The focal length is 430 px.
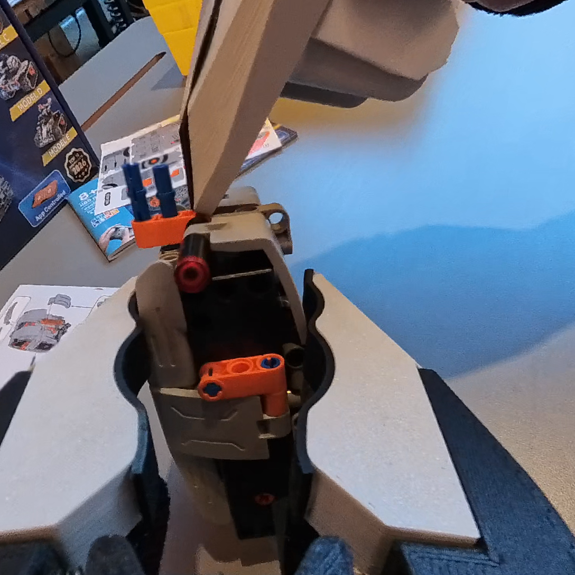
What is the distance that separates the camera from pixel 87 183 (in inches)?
15.47

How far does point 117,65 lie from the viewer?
2.019ft

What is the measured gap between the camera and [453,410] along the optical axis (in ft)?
0.281

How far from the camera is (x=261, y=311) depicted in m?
0.111

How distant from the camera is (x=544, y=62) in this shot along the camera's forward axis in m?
0.351

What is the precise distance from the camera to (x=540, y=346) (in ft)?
0.669

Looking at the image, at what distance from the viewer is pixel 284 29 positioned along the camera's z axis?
0.097 meters

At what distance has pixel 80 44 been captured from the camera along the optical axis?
2709mm

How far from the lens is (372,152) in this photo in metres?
0.328
